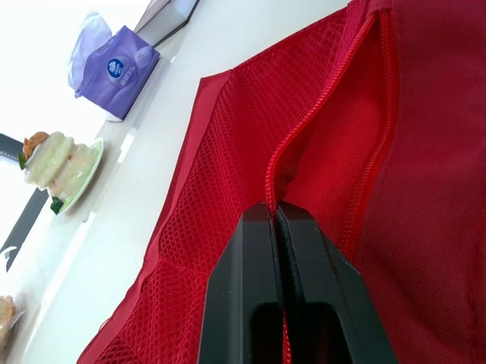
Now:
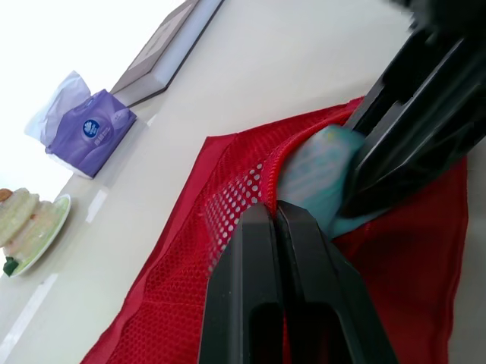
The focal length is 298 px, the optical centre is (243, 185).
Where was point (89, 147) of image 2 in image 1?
[115, 88]
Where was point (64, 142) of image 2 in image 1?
[91, 84]
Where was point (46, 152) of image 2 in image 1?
[76, 96]
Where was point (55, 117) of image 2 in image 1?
[80, 60]
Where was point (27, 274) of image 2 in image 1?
[71, 213]
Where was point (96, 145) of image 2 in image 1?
[123, 85]
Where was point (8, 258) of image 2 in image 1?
[54, 197]
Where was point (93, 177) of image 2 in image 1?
[122, 118]
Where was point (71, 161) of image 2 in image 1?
[99, 103]
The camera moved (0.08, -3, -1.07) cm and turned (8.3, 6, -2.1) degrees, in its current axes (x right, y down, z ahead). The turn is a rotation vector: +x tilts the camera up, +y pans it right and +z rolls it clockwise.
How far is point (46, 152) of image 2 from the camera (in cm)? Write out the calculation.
Same point in image 1: (76, 96)
Lens distortion: small
With the camera's turn undone = (76, 96) rotated by (-8.3, -6, 2.1) degrees = (42, 130)
Disparity in y = 130 − 152 = -22 px
Pixels from centre = 130 − 185 = -55 px
Depth = (focal length × move down − pixels from centre × move ahead) ÷ disparity = (298 × (-3) − (-55) × (-1.07)) ÷ (-22) = (-894 − 58.85) ÷ (-22) = -952.85 ÷ (-22) = 43.3 cm
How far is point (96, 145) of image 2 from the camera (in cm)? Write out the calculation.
Same point in image 1: (123, 85)
Lens distortion: small
With the camera's turn undone = (123, 85) rotated by (-8.3, -6, 2.1) degrees = (94, 123)
Disparity in y = 123 − 145 = -22 px
Pixels from centre = 123 − 185 = -62 px
Depth = (focal length × move down − pixels from centre × move ahead) ÷ disparity = (298 × (-3) − (-62) × (-1.07)) ÷ (-22) = (-894 − 66.34) ÷ (-22) = -960.34 ÷ (-22) = 43.7 cm
